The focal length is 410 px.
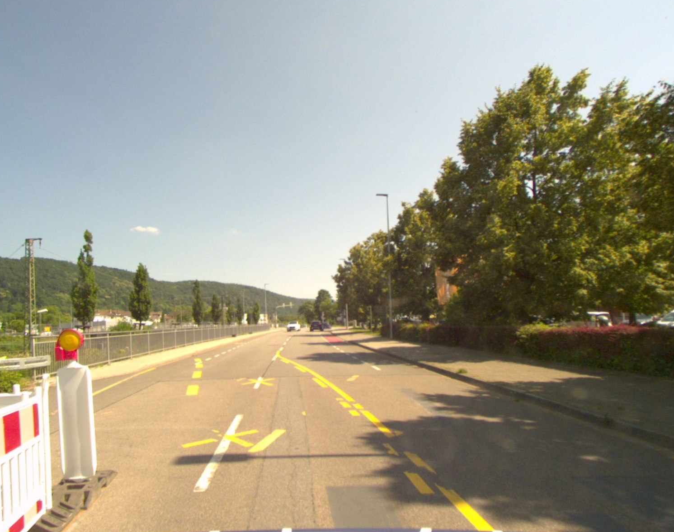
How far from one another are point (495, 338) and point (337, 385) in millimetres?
7258

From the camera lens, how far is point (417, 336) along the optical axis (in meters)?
24.2

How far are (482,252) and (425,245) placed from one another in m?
12.8

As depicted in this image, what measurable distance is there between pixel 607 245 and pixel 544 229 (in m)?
2.25

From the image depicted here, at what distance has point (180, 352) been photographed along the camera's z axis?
2259cm

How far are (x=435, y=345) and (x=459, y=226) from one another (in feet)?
21.7

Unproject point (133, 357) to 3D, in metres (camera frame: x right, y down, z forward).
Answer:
(-9.70, 4.31, 18.03)

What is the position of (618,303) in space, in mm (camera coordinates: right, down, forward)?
(8939, 1354, 14538)

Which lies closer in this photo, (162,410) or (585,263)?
(162,410)

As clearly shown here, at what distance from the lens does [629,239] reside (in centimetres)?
1554

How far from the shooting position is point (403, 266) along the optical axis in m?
29.9

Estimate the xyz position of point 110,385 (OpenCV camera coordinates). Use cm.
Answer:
(-659, 341, 1081)

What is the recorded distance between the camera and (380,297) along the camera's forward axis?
4564cm

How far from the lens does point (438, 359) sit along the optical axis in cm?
1520

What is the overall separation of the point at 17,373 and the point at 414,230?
78.1 feet

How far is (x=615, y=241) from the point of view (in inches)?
645

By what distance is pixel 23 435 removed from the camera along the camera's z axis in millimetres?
2650

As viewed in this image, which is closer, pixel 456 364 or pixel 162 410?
pixel 162 410

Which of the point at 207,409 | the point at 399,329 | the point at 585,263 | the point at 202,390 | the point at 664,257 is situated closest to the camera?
the point at 207,409

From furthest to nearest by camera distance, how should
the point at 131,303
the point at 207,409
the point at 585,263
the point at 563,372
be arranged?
the point at 131,303
the point at 585,263
the point at 563,372
the point at 207,409

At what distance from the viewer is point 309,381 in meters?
11.1

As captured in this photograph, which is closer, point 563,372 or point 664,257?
point 664,257

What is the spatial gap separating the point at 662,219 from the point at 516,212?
8440mm
